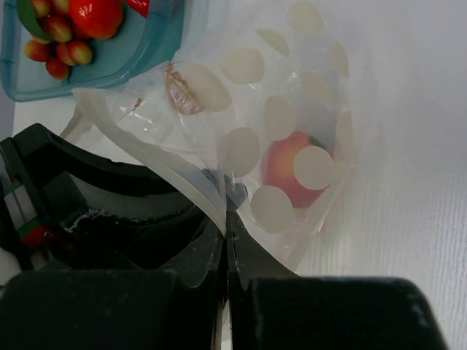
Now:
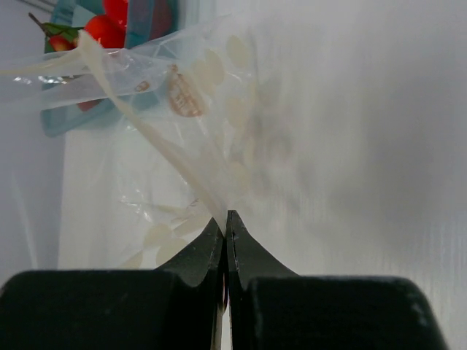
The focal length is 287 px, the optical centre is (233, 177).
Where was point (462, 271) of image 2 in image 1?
[425, 235]
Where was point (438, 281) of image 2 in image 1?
[409, 242]
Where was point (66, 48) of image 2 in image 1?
[48, 8]
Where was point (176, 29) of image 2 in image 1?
[183, 13]
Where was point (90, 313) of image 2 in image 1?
on the gripper
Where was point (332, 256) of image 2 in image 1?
[332, 227]
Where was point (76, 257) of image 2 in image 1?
hidden
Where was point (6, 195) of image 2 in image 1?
out of view
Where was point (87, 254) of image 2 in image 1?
hidden
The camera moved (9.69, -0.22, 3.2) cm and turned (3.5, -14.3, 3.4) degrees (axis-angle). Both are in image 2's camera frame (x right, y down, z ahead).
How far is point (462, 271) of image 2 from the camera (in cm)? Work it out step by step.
In image 1: (425, 235)
Lens distortion: small
Corrected for the turn = (425, 235) rotated by (-3.5, 14.3, -3.4) degrees = (562, 253)
Disparity in x = 562 - 462 = 100 px
Pixels from centre = 562 - 233 = 329 px
Depth = (focal length * move right - pixels from centre * move ahead) / disparity = (287 * 9.69 - 329 * 3.2) / 100 = (2781.03 - 1052.8) / 100 = 1728.23 / 100 = 17.3 cm
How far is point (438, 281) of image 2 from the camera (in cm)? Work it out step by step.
In image 1: (409, 242)
Lens distortion: small
Corrected for the turn = (409, 242) rotated by (-3.5, 14.3, -3.4) degrees = (538, 262)
Disparity in x = 538 - 438 = 100 px
Pixels from centre = 538 - 233 = 305 px
Depth = (focal length * move right - pixels from centre * move ahead) / disparity = (287 * 9.69 - 305 * 3.2) / 100 = (2781.03 - 976) / 100 = 1805.03 / 100 = 18.1 cm
